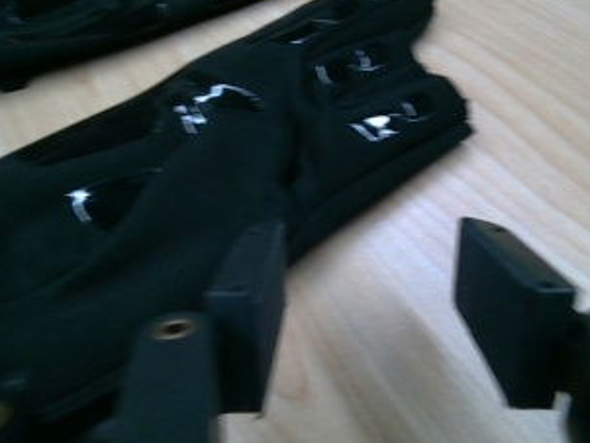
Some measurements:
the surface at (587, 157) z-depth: 14.2 cm
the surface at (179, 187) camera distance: 12.3 cm
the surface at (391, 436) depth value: 10.8 cm
